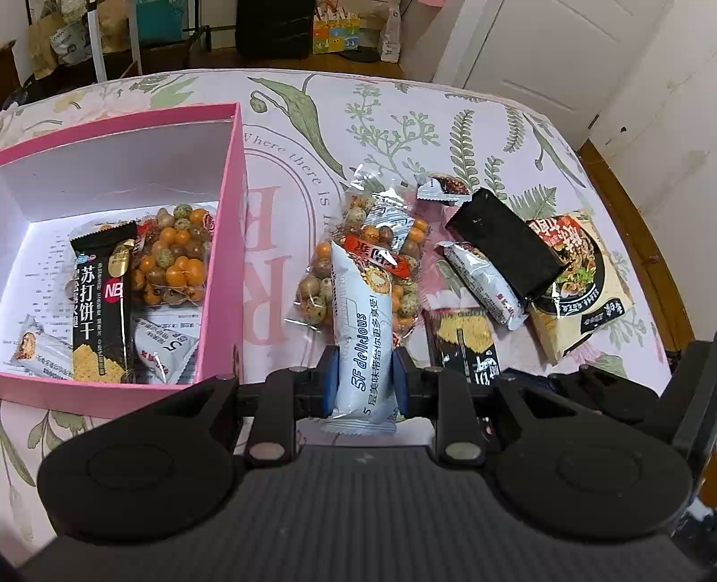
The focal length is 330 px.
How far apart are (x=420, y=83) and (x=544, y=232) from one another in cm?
37.8

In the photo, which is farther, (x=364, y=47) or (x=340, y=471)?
(x=364, y=47)

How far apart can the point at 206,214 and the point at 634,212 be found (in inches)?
70.16

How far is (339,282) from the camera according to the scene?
6.43 inches

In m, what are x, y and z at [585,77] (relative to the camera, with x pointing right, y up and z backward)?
(1.079, 0.961, -1.129)

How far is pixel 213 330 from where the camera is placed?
0.456ft

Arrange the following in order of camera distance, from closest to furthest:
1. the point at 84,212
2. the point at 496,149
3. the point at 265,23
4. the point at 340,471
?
the point at 340,471 < the point at 84,212 < the point at 496,149 < the point at 265,23

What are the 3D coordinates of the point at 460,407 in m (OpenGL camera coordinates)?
(0.025, -0.034, -0.079)

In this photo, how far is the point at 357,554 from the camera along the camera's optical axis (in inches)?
1.43

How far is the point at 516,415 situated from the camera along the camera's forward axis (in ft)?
0.231

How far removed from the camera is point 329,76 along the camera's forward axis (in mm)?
468

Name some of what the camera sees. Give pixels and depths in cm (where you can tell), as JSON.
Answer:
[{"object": "white snack bar", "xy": [360, 331], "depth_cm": 14.9}, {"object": "pink box", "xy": [235, 251]}]

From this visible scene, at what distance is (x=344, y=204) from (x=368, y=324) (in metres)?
0.191

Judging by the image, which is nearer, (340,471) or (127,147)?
(340,471)

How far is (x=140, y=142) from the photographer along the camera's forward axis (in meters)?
0.215

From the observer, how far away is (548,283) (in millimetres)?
263

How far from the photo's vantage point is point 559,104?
129.2cm

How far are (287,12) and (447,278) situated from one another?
151.6cm
